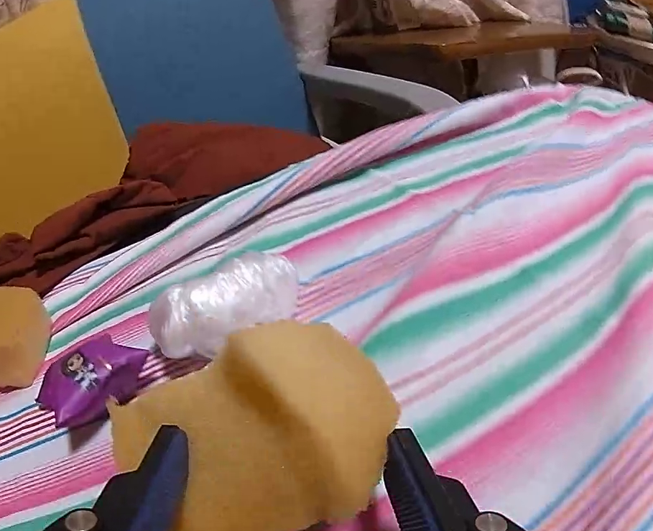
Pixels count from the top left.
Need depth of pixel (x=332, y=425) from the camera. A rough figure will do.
About 10 cm
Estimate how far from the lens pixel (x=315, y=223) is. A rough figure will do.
About 29 cm
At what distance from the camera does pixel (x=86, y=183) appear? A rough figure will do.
About 76 cm
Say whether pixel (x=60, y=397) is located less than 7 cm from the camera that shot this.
No
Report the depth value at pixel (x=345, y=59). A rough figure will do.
About 104 cm
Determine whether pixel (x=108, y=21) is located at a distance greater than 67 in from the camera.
No
